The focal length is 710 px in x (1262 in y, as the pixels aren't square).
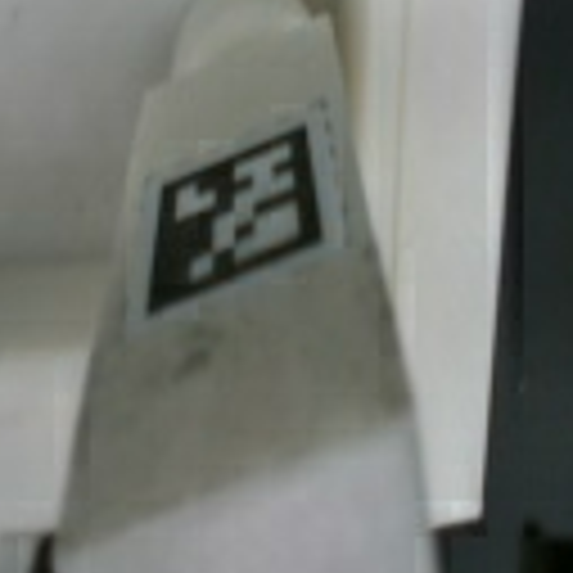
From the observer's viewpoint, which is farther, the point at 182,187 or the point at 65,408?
the point at 65,408

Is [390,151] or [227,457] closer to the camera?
[227,457]

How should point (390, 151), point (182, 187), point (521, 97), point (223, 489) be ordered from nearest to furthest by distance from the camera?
point (223, 489)
point (182, 187)
point (390, 151)
point (521, 97)

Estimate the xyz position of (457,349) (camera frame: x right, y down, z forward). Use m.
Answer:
(0.033, 0.007, 0.139)

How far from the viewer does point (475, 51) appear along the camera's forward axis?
126mm

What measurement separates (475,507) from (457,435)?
0.011 metres

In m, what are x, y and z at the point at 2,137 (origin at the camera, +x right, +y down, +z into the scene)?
(-0.058, -0.017, 0.145)

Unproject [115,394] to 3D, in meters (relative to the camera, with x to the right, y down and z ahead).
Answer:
(-0.018, 0.006, 0.075)

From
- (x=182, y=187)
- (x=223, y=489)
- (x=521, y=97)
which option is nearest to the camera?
(x=223, y=489)

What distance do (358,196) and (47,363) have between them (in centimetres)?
6.9

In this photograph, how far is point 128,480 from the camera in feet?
0.224

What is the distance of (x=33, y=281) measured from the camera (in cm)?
14.5

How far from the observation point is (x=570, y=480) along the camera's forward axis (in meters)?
0.184

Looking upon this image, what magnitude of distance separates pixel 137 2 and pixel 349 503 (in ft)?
0.313

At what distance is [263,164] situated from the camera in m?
0.092

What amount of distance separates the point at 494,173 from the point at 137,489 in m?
0.086

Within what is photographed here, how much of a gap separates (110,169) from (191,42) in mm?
28

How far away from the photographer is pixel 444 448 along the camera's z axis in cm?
14.3

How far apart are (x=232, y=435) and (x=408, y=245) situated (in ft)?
0.235

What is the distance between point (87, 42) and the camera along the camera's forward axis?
144 millimetres

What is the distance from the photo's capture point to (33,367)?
12.8 centimetres

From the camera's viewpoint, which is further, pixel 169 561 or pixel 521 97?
pixel 521 97

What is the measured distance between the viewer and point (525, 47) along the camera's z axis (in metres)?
0.158
